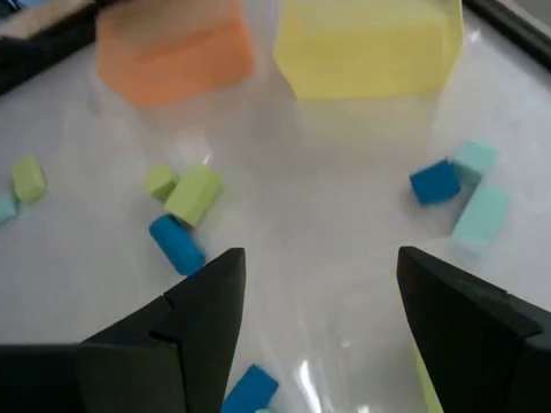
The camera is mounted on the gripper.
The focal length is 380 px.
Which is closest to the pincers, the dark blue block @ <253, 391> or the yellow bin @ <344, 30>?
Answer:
dark blue block
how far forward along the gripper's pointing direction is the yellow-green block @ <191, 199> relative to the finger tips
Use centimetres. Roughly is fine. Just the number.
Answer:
26
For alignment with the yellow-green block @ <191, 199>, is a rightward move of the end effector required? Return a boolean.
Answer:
false
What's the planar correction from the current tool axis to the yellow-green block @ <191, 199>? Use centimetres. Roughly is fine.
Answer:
12 left, 7 down
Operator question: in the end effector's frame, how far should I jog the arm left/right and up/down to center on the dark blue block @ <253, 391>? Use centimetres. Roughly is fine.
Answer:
5 left, 20 down
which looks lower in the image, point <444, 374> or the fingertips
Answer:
point <444, 374>
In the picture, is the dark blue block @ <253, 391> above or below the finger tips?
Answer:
below
